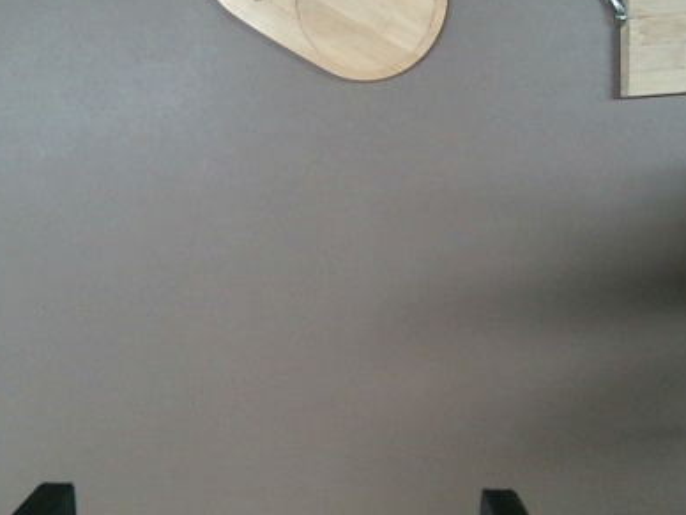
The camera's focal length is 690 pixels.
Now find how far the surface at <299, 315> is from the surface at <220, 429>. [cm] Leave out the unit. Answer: 13.6
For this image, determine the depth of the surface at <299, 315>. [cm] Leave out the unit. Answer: 63.8
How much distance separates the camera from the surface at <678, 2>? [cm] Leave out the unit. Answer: 58.7
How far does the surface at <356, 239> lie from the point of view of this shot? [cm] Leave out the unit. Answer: 62.8
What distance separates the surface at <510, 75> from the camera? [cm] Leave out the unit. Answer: 60.9
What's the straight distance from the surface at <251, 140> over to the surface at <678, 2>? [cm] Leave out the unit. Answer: 38.1
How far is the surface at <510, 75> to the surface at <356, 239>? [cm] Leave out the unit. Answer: 19.8
